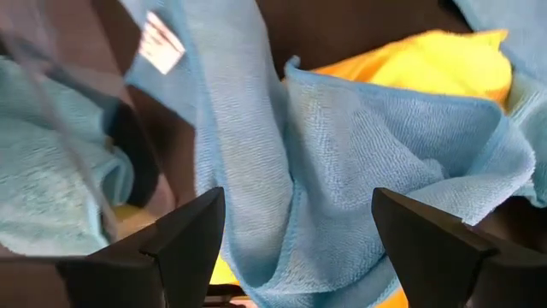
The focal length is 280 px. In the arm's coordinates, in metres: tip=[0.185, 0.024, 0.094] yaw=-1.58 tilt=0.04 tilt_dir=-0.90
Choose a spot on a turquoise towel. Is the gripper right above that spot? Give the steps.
Turquoise towel: at (343, 154)
Spot straight below the gripper: (292, 167)
Offset right in the image ≈ 0.029 m
Offset up in the image ≈ 0.006 m
Image right, in the arm's axes = (cos(yaw), sin(yaw)) = (cos(-1.58), sin(-1.58)) = (-0.009, -1.000)
Image up, in the arm's axes = (-sin(yaw), cos(yaw)) = (1.000, -0.009)
Move = offset right × image right + offset up × image up = 0.029 × (-0.009, -1.000) + 0.006 × (1.000, -0.009) = (0.006, -0.029) m
Goal = tip + move = (0.185, 0.024) + (0.006, -0.029) = (0.191, -0.005) m
Distance to move = √(0.006² + (-0.029)²) = 0.030 m
Lined up (within 0.02 m)? 0.030 ≥ 0.02, so no
